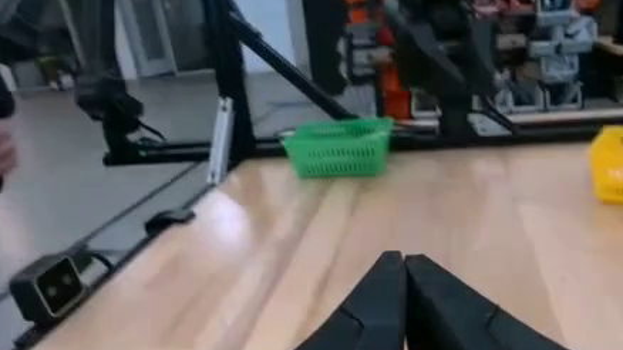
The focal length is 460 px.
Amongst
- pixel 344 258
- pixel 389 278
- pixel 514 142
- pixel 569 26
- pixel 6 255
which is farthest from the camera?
pixel 6 255

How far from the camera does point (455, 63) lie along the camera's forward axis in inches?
16.92

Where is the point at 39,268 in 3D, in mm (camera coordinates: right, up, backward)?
(-234, -81, -417)

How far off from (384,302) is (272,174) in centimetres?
65.1

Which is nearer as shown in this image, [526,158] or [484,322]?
[484,322]

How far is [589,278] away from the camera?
362 mm

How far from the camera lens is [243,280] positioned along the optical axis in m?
0.45

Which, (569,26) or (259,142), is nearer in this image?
(259,142)

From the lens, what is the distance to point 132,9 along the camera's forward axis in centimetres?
428.4

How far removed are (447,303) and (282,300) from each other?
1.137 feet

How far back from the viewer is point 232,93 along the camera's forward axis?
0.78 metres

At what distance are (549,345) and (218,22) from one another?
75.9cm

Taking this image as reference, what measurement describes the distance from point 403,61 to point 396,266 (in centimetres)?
34.9

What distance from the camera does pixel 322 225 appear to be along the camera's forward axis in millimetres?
531

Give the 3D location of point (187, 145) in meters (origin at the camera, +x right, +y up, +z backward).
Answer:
(-0.214, 0.050, -0.827)

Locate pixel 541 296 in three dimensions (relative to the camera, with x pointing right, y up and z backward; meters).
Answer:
(0.184, -0.097, -0.352)

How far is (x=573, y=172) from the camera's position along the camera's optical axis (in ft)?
1.84

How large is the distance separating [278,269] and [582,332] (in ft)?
0.89

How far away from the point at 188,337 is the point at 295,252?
143mm

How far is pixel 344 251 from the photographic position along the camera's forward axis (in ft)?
1.54

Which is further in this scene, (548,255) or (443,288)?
(548,255)

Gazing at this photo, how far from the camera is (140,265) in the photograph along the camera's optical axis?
508 millimetres

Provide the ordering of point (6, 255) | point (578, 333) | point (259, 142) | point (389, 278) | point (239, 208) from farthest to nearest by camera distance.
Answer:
point (6, 255)
point (259, 142)
point (239, 208)
point (578, 333)
point (389, 278)
